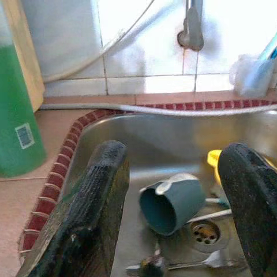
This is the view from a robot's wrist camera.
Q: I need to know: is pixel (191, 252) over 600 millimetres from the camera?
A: no
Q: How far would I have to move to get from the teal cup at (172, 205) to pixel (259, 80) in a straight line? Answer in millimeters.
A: It comes to 308 millimetres.
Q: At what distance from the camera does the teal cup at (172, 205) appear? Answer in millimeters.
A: Close to 341 millimetres.
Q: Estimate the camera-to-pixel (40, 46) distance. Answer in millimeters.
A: That's 458 millimetres.
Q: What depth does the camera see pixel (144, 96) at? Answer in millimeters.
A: 499 millimetres or so.
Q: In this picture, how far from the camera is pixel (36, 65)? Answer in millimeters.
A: I'd say 423 millimetres.
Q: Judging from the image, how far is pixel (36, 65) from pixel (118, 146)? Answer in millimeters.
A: I'd say 387 millimetres.
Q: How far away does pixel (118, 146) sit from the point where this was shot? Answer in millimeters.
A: 102 millimetres.
